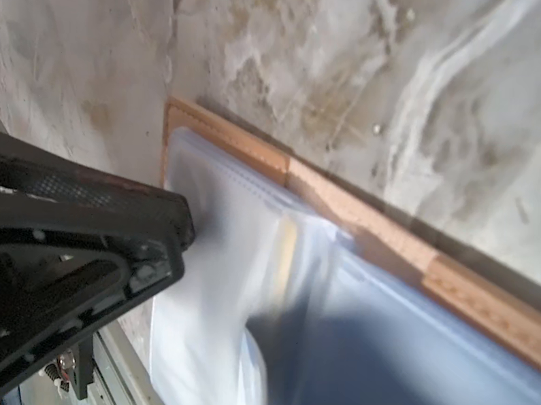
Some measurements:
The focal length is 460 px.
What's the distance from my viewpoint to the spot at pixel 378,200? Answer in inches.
3.6 in.
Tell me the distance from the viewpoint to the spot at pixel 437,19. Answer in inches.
3.1 in.
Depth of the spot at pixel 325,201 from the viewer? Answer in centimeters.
10.2 cm.
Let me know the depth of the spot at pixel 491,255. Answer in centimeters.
7.5 cm.
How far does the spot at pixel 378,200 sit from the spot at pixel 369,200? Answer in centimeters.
0.2 cm.
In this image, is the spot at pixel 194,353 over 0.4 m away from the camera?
No.
